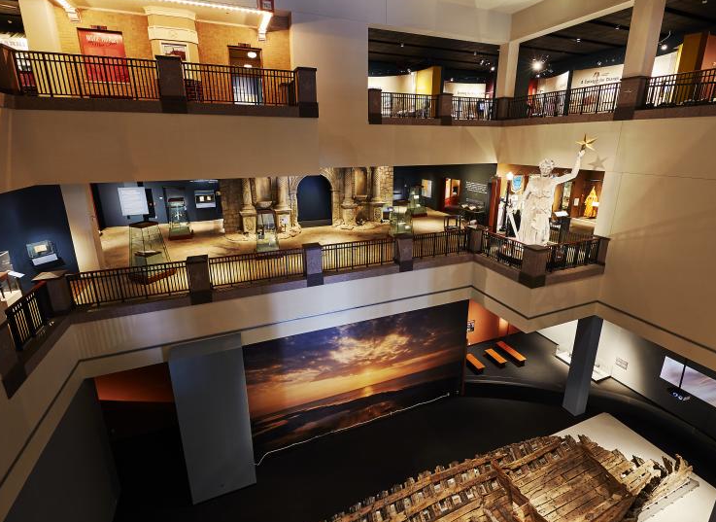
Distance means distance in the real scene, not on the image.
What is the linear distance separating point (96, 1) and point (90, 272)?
697cm

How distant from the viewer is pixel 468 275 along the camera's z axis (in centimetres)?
1169

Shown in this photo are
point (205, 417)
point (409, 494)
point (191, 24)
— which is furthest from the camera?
point (191, 24)

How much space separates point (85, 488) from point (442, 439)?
8652 mm

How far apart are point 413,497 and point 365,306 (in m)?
4.68

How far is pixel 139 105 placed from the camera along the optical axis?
8160 mm

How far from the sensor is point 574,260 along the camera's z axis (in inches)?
417

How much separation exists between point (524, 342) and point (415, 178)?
985 centimetres

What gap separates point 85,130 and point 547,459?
1131 cm

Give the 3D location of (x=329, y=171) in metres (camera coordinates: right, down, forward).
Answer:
(-1.03, -3.34, 15.39)

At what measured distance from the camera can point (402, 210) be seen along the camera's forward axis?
1440cm

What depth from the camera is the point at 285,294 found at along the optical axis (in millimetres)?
9422

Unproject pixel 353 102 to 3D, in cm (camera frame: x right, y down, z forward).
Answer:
(-12, -480, 1250)

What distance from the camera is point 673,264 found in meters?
9.16

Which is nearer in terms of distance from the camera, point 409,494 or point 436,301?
point 409,494

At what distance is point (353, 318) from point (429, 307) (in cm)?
273

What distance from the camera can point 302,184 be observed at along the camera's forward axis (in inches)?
606

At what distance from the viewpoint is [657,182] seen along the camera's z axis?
928 centimetres

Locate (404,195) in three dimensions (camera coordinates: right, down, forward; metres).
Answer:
(2.48, -3.32, 20.92)

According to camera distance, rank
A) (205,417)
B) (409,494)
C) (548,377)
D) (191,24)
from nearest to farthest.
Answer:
(409,494) → (205,417) → (191,24) → (548,377)

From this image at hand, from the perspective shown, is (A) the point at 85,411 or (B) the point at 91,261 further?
(B) the point at 91,261

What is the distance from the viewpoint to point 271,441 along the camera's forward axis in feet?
35.6
